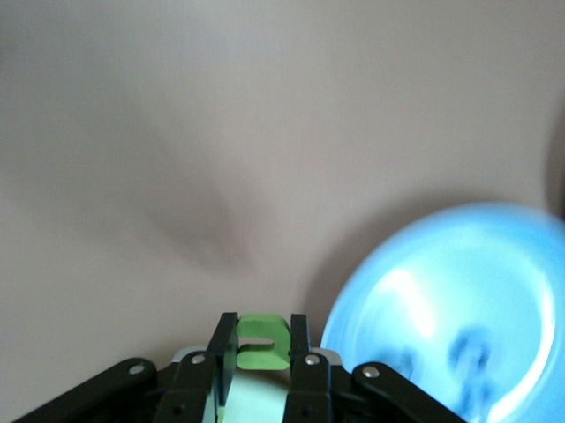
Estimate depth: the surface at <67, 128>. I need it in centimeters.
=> 19.6 centimeters
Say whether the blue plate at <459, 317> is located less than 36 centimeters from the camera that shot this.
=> yes
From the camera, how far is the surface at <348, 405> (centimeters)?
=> 10.7 centimeters
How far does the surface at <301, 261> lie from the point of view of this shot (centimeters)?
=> 22.0 centimeters
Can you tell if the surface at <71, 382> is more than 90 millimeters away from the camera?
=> yes
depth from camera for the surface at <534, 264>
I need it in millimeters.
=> 221 millimeters
